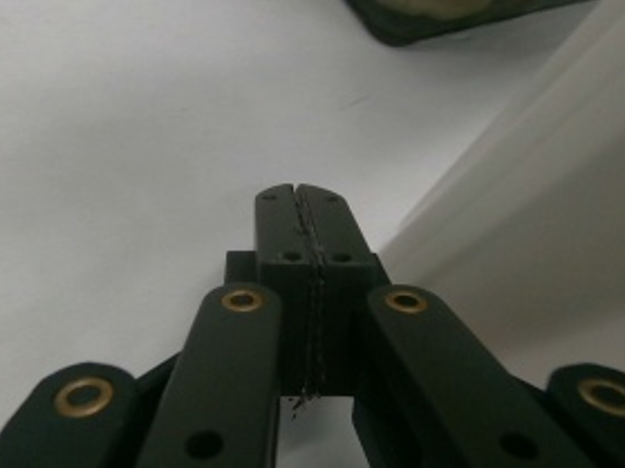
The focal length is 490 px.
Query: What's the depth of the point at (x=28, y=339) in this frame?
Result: The depth is 3.6 in.
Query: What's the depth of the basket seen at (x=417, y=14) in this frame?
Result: The depth is 6.1 in.
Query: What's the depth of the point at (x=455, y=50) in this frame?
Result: The depth is 6.5 in.
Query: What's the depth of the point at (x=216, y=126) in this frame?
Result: The depth is 5.0 in.
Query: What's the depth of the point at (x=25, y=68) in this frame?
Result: The depth is 4.8 in.
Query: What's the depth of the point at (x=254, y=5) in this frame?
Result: The depth is 6.1 in.
